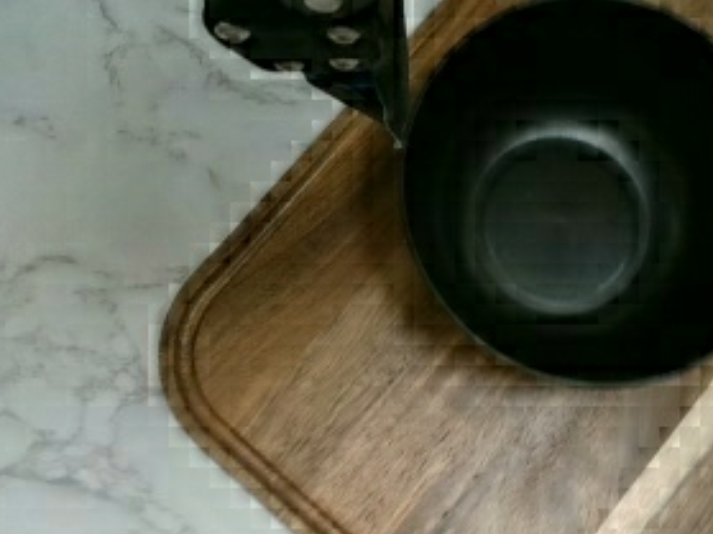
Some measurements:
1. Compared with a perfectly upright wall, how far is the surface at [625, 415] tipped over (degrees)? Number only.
89
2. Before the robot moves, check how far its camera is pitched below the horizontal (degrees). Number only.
79
